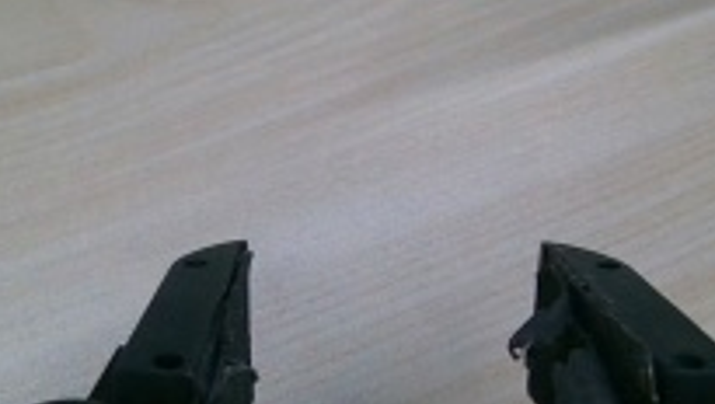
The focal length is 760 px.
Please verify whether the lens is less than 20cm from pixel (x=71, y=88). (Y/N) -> Y
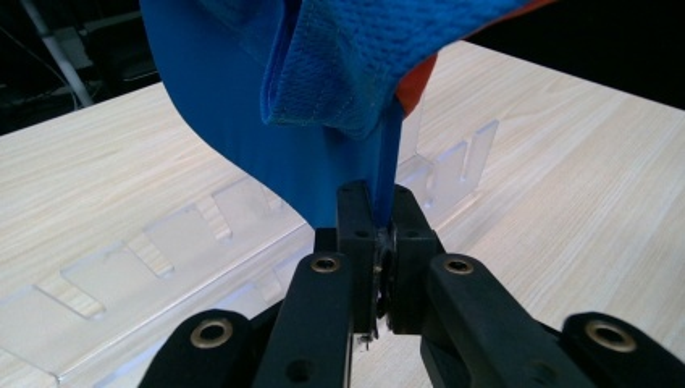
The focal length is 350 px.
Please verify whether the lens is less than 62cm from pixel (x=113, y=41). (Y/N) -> N
